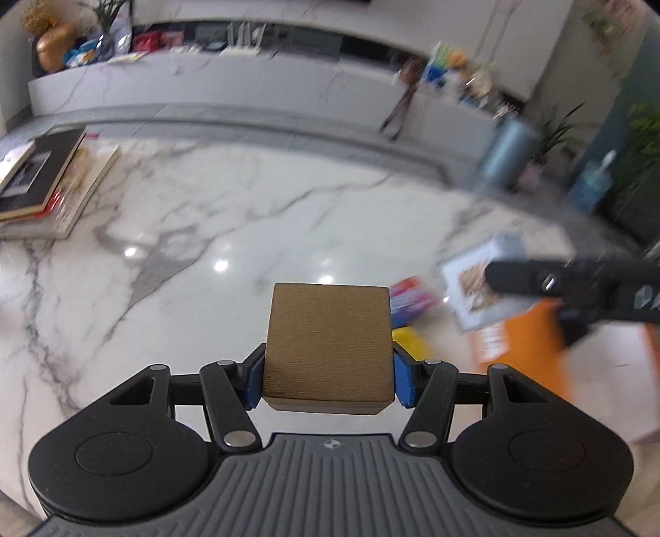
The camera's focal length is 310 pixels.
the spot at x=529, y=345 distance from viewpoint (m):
0.23
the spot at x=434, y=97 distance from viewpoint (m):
1.35
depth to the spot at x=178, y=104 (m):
1.33
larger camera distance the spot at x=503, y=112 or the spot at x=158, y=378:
spot at x=503, y=112
